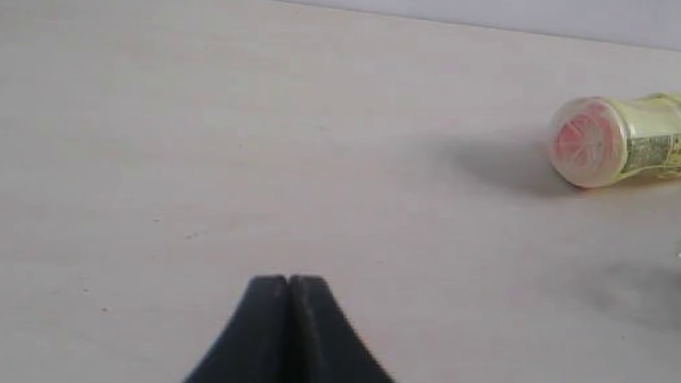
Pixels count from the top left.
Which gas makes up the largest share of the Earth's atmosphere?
Nitrogen
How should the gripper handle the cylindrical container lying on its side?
It should grasp the container gently around its sides, taking care not to set it rolling.
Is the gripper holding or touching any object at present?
The gripper does not appear to be holding any object.
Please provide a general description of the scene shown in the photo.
The photo shows a pale, mostly bare surface with a few small dark marks on it. A container with yellow and reddish colouring lies near the right edge, partly out of view. Dark, blurred gripper fingers are visible at the bottom.
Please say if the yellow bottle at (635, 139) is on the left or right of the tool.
right
